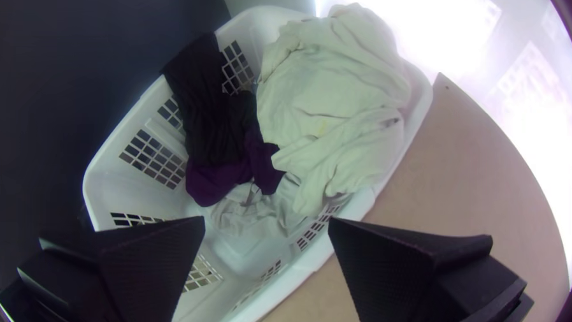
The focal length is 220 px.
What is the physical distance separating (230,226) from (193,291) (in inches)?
7.15

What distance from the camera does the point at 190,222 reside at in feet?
0.289

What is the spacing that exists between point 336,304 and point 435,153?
0.745 feet

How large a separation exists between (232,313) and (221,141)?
348mm

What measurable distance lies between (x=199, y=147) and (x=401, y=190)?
39.1 cm

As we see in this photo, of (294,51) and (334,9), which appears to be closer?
(334,9)

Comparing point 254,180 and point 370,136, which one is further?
point 254,180

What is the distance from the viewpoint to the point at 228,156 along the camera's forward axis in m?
0.473

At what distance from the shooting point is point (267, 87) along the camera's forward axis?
356 mm

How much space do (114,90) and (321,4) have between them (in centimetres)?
81.8

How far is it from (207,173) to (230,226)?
0.137m

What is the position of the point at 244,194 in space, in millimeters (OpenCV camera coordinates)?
(-96, 76, 496)

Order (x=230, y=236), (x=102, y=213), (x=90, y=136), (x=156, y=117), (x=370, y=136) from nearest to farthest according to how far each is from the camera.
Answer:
(x=370, y=136) < (x=102, y=213) < (x=156, y=117) < (x=230, y=236) < (x=90, y=136)

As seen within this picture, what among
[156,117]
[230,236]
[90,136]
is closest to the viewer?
[156,117]

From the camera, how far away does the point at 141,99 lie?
0.346 meters

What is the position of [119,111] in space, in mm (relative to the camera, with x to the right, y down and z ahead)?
(-680, -211, 700)

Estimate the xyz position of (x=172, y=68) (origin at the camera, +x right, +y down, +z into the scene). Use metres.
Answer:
(-0.208, -0.175, 0.344)

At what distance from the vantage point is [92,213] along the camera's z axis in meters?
0.268

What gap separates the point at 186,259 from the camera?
0.278 ft

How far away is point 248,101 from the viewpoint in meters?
0.456

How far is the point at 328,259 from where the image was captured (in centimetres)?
22.4

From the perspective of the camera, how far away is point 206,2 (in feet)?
2.416

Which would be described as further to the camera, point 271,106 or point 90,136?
point 90,136
